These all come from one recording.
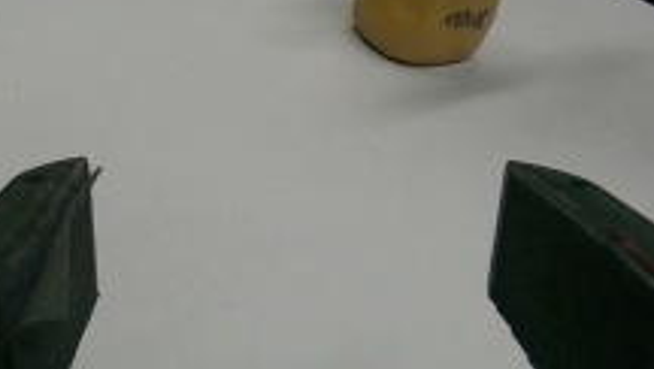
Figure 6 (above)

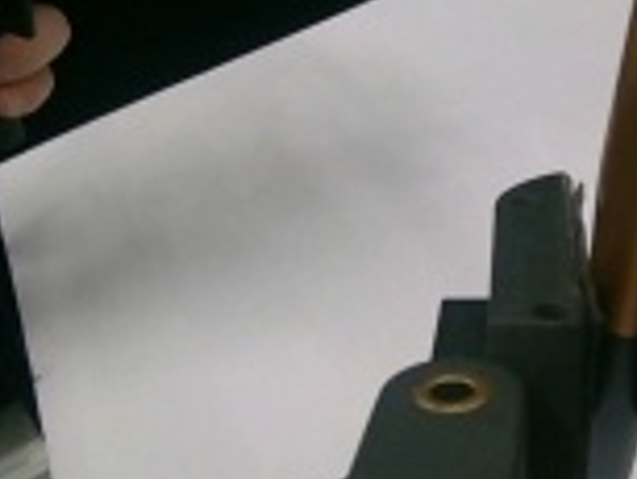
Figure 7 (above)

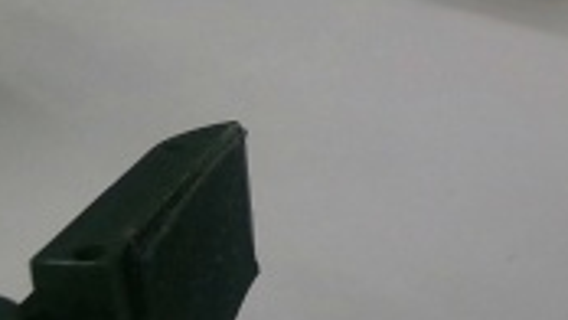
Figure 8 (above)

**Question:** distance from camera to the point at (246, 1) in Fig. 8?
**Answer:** 31.5 cm

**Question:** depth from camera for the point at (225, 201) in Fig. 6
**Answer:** 26.6 cm

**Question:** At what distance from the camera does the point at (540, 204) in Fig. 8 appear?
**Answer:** 18.1 cm

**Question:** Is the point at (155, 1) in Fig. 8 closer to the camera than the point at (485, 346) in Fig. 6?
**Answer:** No

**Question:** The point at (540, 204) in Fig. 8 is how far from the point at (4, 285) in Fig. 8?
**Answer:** 15.0 cm

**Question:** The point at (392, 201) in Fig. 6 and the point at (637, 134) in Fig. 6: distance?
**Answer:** 19.3 cm

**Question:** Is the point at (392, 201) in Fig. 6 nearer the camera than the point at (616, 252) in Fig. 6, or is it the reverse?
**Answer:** The point at (616, 252) in Fig. 6

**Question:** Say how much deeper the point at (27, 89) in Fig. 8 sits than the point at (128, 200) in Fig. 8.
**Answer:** 21.9 cm

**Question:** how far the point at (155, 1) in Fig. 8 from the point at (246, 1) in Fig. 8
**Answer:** 4.6 cm

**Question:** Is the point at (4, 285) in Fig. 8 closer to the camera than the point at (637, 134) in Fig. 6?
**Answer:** Yes

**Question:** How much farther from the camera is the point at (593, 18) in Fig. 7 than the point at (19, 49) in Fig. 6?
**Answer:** 12.5 cm

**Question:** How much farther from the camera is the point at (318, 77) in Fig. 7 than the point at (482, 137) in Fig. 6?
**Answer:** 12.7 cm

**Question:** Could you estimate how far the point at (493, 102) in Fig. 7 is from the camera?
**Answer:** 40.4 cm

